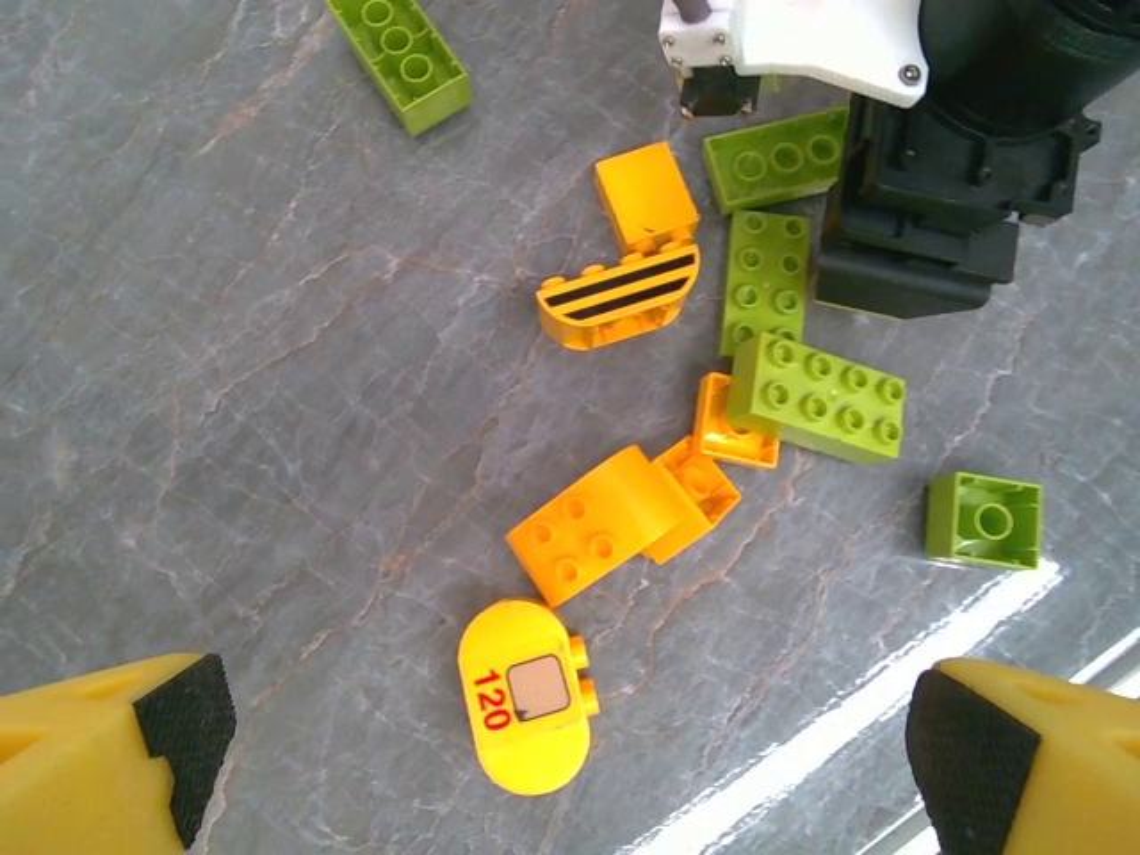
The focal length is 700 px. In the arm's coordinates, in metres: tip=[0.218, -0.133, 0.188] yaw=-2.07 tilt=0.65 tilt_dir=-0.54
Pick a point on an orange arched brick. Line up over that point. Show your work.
Orange arched brick: at (606, 524)
Spot straight below the gripper: (561, 617)
Offset right in the image ≈ 0.015 m
Offset up in the image ≈ 0.031 m
Image right, in the arm's axes = (cos(yaw), sin(yaw)) = (cos(-2.07), sin(-2.07)) = (-0.479, -0.878)
Image up, in the arm's axes = (-sin(yaw), cos(yaw)) = (0.878, -0.479)
Move = offset right × image right + offset up × image up = 0.015 × (-0.479, -0.878) + 0.031 × (0.878, -0.479) = (0.020, -0.028) m
Goal = tip + move = (0.218, -0.133) + (0.020, -0.028) = (0.238, -0.161) m
Length of the move = √(0.020² + (-0.028)²) = 0.034 m
Already lined up (within 0.02 m)? 0.034 ≥ 0.02, so no
